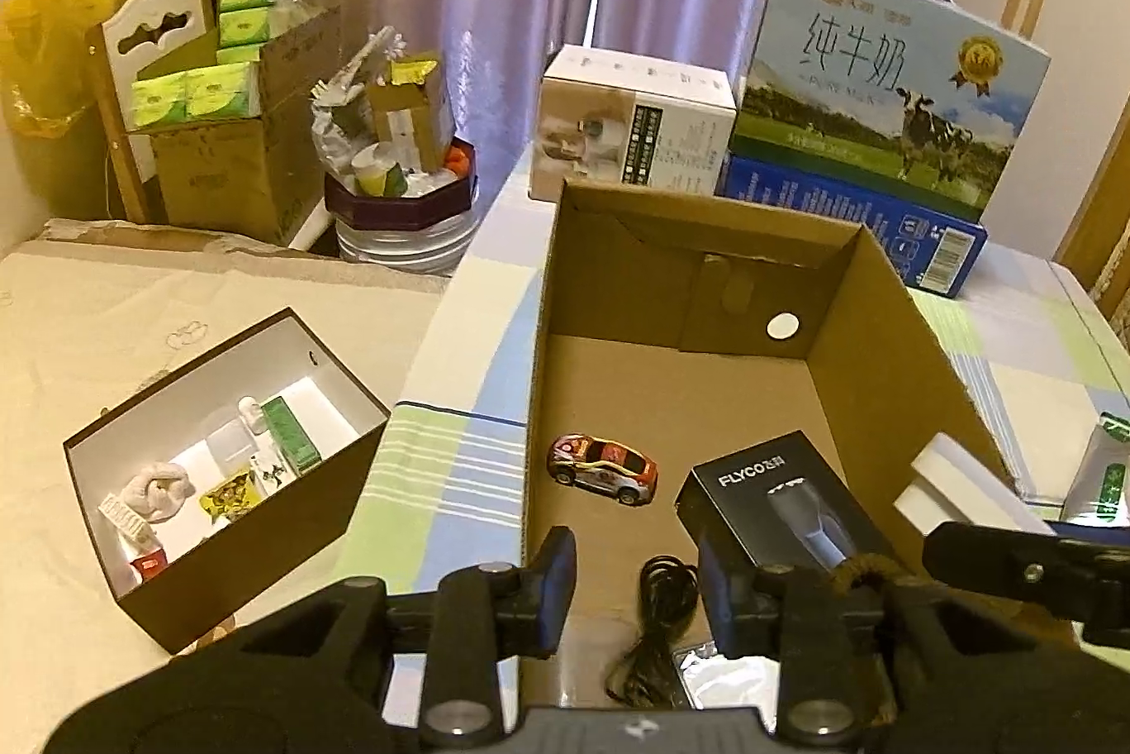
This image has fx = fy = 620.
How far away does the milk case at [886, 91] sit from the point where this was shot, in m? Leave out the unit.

0.476

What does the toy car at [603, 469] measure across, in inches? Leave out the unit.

1.3

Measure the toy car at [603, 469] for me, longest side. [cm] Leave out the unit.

6.6

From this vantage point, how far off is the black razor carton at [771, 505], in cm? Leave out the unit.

32.0

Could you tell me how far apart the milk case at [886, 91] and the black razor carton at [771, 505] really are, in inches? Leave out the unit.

15.5

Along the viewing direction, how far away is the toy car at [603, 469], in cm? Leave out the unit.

35.1

